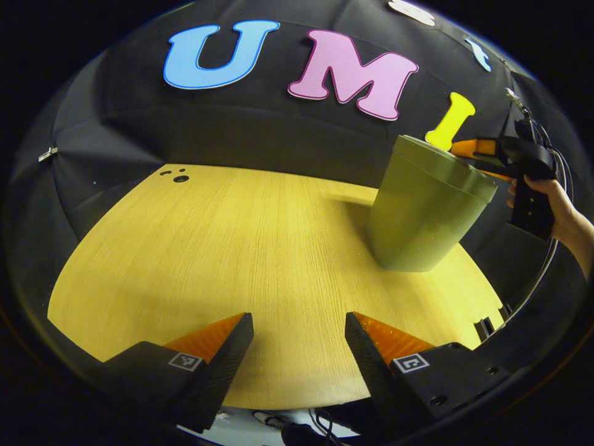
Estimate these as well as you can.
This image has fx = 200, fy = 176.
Need the closer of pixel column 230, row 279 and pixel column 307, row 227 to the camera.
A) pixel column 307, row 227
B) pixel column 230, row 279
B)
Between pixel column 343, row 246 and the tabletop at column 246, row 260, what's the distance?
A) 21 cm
B) 42 cm
A)
Find the depth of the tabletop at column 246, row 260.
A) 15 cm
B) 23 cm
C) 52 cm
D) 34 cm
D)
Of pixel column 227, row 103 and pixel column 245, row 146, which one is farther from the camera?
A) pixel column 245, row 146
B) pixel column 227, row 103
A)
Could you figure out which of pixel column 225, row 314 and pixel column 343, row 246 is farther away?
A) pixel column 343, row 246
B) pixel column 225, row 314
A)
